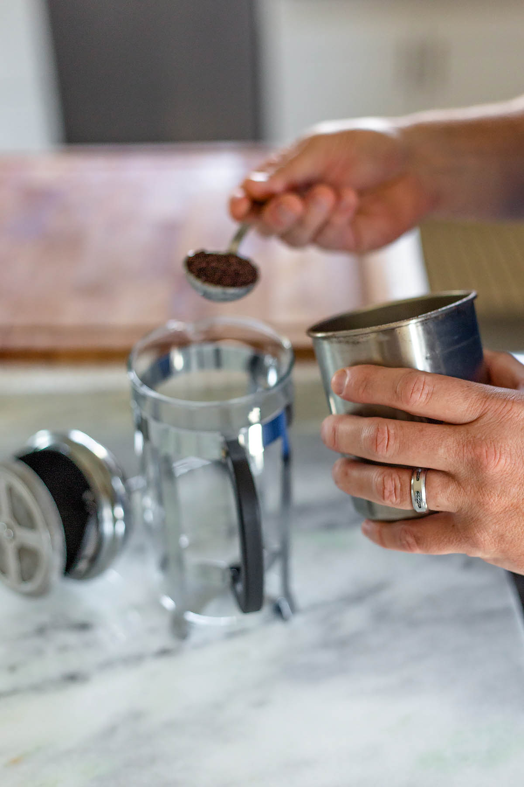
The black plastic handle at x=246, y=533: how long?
Approximately 9.2 cm.
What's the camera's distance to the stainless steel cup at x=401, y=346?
Approximately 58.1 cm.
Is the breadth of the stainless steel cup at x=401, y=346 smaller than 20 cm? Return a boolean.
True
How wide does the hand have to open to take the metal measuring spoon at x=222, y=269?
Approximately 4.2 cm.
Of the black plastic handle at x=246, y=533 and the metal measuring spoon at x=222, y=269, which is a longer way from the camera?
The metal measuring spoon.
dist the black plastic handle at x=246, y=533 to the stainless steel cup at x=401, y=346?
Approximately 12.8 cm.
